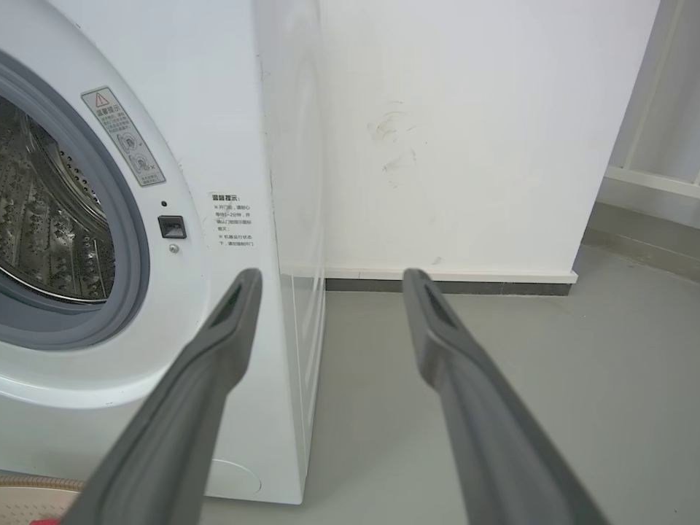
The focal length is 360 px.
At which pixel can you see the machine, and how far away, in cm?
[227,145], 26.5 cm

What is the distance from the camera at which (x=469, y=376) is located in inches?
3.14

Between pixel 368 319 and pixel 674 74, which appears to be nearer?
pixel 368 319

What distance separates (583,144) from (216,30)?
88.3 cm

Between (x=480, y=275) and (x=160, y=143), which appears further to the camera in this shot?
(x=480, y=275)

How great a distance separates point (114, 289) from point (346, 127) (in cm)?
64.6

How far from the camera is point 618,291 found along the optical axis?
1096 millimetres

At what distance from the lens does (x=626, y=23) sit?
722mm

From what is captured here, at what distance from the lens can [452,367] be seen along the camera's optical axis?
0.08 meters

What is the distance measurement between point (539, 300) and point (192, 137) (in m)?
1.05

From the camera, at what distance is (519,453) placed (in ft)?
0.21

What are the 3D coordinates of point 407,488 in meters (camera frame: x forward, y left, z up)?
(0.598, -0.094, -0.370)

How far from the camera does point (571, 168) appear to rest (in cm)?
87.3

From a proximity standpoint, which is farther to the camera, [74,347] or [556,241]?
[556,241]

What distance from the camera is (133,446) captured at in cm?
6.1

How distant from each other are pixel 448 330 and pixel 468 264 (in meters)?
0.98

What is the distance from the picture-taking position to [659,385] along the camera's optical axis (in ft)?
2.61

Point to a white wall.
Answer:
[460,131]

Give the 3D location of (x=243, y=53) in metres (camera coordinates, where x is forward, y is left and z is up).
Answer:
(0.235, 0.071, 0.140)
